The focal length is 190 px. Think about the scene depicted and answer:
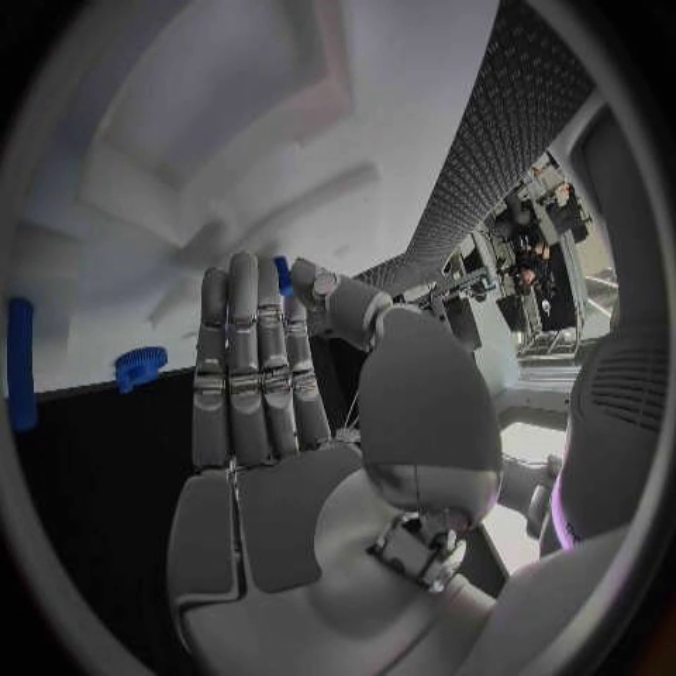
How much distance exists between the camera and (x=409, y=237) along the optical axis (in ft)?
0.623

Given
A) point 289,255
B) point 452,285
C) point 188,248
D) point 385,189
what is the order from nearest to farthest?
point 188,248 < point 385,189 < point 289,255 < point 452,285

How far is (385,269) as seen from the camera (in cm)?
28.5

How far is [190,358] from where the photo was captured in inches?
9.52

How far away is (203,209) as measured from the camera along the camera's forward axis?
0.063 meters

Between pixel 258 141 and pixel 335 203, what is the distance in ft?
0.177

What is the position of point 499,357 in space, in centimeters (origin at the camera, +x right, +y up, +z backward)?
(276.9, -26.9, -242.0)

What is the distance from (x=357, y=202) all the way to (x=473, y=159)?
99 millimetres

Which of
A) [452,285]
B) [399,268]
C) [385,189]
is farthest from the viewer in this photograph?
[452,285]

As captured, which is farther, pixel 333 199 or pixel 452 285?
pixel 452 285

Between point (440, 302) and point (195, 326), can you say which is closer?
point (195, 326)

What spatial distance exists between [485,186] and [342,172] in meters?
0.167

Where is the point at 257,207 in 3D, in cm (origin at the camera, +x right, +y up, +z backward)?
(-3.6, 4.9, -7.7)

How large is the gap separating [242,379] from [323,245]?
92 millimetres

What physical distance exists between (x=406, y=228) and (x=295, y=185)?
131 millimetres

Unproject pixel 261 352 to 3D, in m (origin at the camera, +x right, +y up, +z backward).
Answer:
(-0.037, -0.007, -0.092)

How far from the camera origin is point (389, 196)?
109mm

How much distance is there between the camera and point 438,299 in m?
1.119

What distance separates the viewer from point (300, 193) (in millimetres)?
81

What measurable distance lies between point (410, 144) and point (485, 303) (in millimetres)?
3238

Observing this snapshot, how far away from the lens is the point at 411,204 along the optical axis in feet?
0.419

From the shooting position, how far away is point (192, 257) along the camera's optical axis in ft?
0.271

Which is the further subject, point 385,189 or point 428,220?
point 428,220
